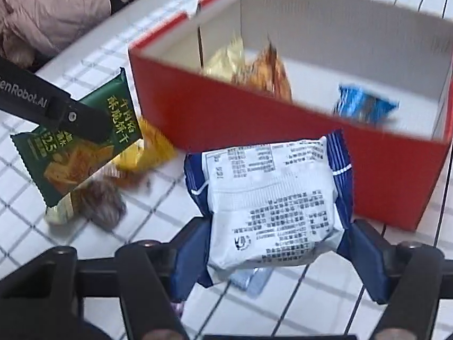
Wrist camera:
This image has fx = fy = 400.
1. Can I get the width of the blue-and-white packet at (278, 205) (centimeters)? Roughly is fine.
Roughly 6 cm.
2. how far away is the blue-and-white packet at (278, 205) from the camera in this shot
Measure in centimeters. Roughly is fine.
15 cm.
